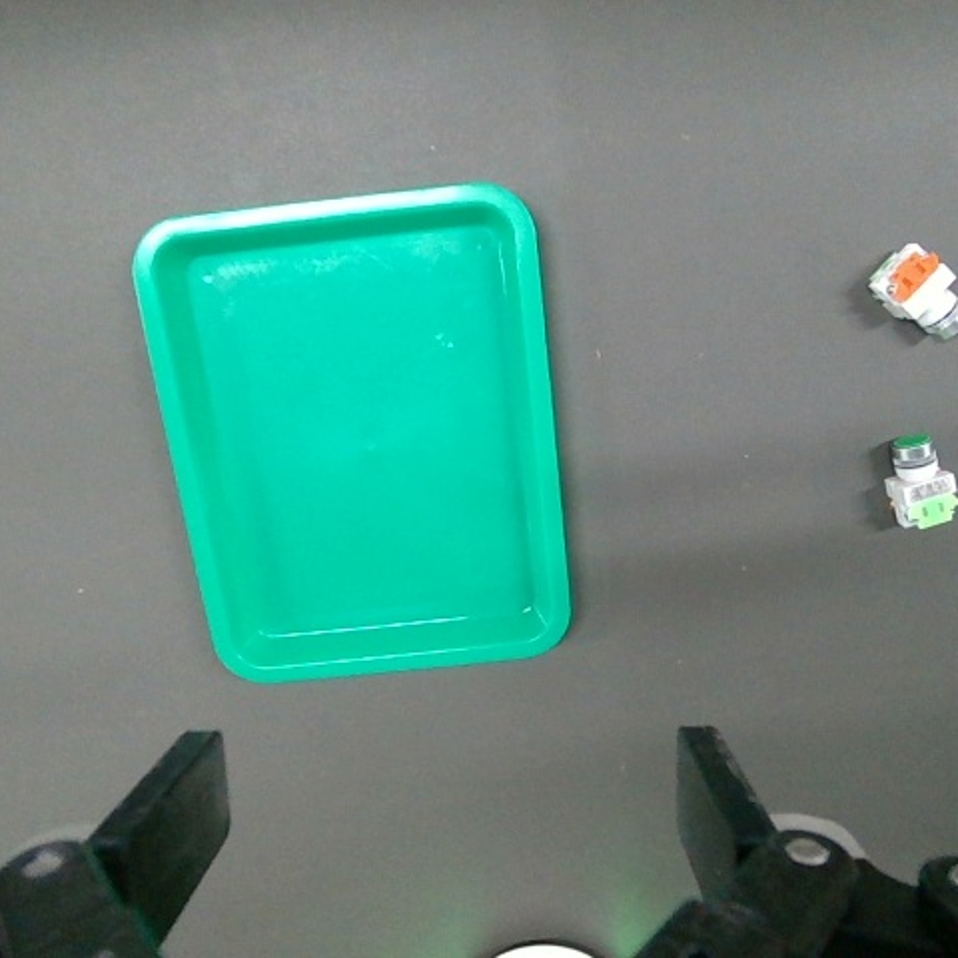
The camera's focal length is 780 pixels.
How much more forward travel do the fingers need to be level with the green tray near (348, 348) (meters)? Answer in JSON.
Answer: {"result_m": 0.387}
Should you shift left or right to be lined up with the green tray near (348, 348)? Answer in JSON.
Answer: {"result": "left"}
